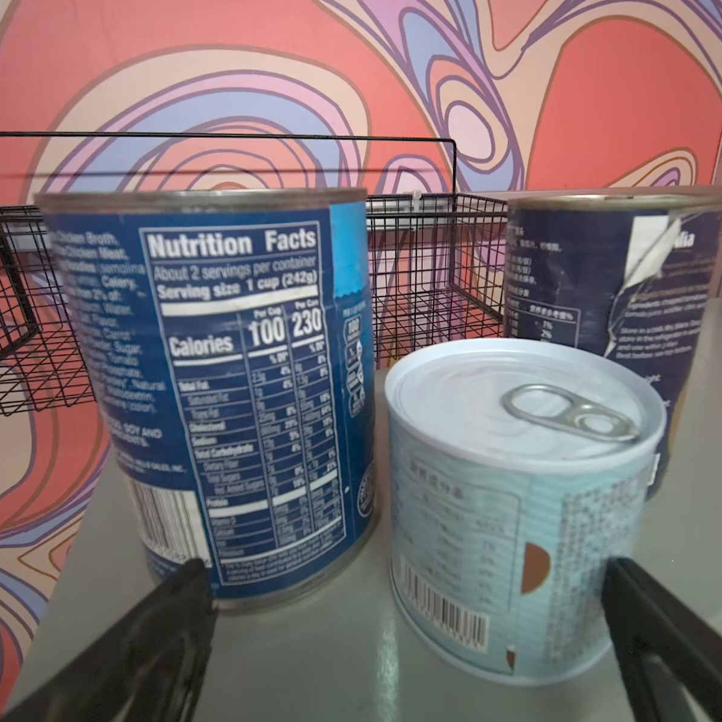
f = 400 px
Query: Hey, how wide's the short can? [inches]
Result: 2.4 inches
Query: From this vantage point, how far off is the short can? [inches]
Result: 3.6 inches
